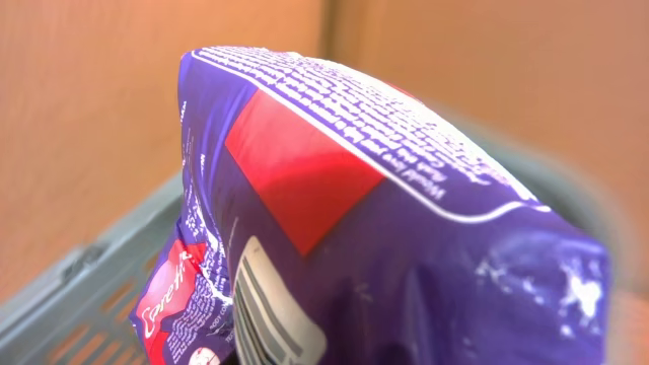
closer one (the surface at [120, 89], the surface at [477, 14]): The surface at [120, 89]
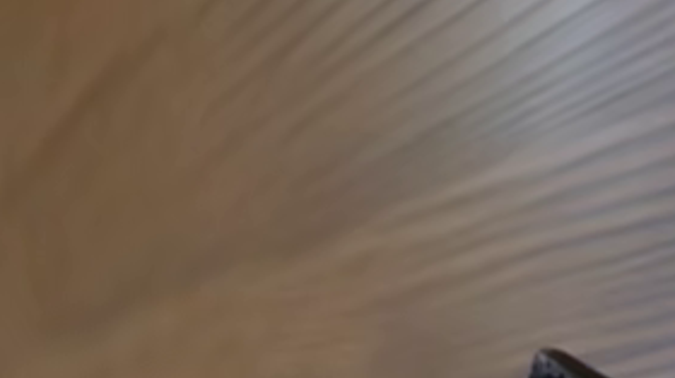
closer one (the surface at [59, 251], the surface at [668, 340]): The surface at [668, 340]
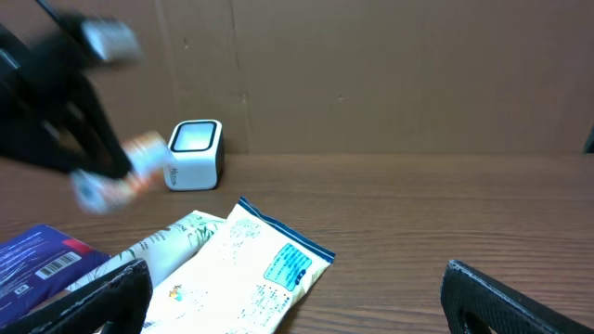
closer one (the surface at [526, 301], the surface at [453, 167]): The surface at [526, 301]
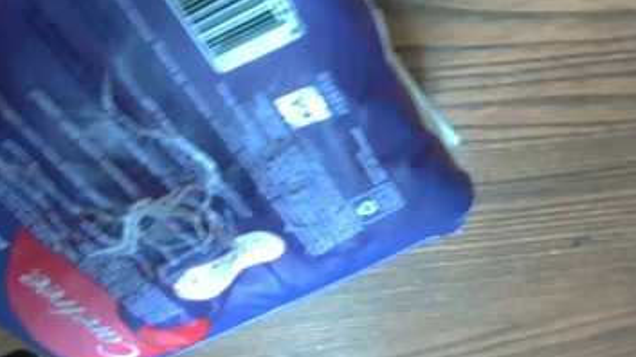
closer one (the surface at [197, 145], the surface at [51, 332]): The surface at [197, 145]
